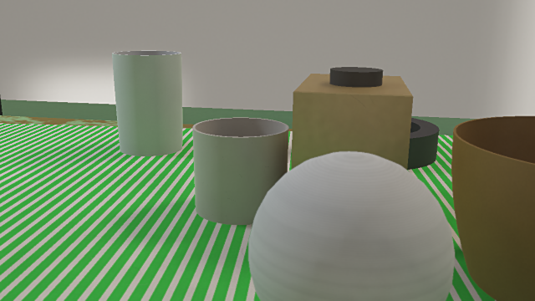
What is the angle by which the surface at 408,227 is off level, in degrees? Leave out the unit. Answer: 51
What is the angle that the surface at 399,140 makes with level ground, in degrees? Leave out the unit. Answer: 90
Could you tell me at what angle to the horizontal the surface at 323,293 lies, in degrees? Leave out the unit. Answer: 90
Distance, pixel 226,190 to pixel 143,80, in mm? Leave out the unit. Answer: 160
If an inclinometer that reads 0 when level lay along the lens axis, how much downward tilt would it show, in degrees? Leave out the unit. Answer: 15
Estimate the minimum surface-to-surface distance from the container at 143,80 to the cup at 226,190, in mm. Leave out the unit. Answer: 106
